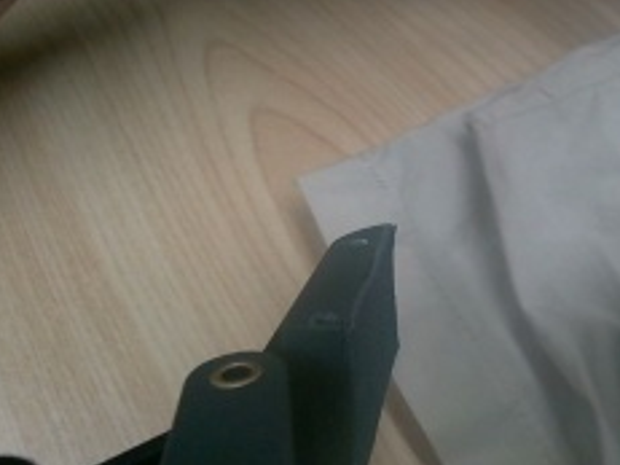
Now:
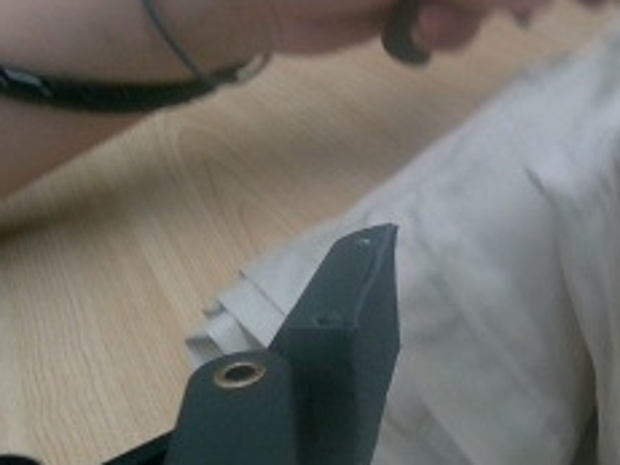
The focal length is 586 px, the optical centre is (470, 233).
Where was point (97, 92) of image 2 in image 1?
moved
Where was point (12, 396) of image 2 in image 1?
out of view
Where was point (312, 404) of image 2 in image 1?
on the gripper
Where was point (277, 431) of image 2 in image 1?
on the gripper
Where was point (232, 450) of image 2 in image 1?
on the gripper
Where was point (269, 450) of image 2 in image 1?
on the gripper
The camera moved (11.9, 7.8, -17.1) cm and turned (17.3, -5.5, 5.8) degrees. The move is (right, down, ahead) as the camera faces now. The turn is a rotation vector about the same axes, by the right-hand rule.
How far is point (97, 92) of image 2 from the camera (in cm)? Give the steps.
Match in image 1: it moved, so can't triangulate
Estimated depth ~ 22.8 cm
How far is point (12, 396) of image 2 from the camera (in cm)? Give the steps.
Match in image 1: out of view, so can't triangulate
Estimated depth ~ 20.0 cm
